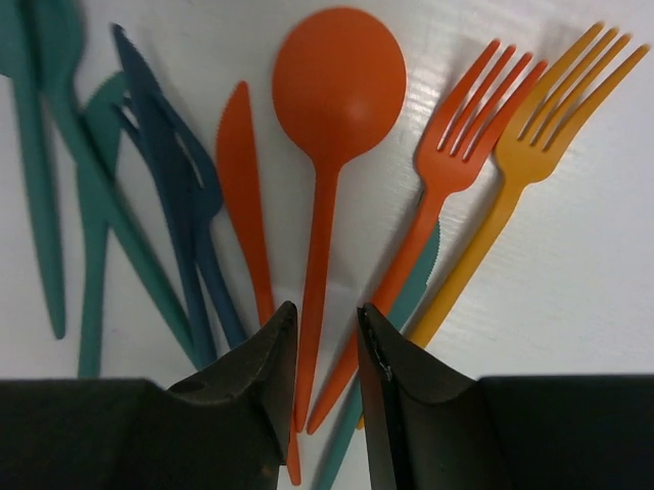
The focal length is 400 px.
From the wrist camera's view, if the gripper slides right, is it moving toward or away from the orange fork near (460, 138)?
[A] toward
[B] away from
A
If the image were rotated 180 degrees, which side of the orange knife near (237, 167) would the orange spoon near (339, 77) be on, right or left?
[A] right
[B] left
B
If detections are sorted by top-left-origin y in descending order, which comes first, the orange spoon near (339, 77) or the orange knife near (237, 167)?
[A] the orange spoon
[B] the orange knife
B
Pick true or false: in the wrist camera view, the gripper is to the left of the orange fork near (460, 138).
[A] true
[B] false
A
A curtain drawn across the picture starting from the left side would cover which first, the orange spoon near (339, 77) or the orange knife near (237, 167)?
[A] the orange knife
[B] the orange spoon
A
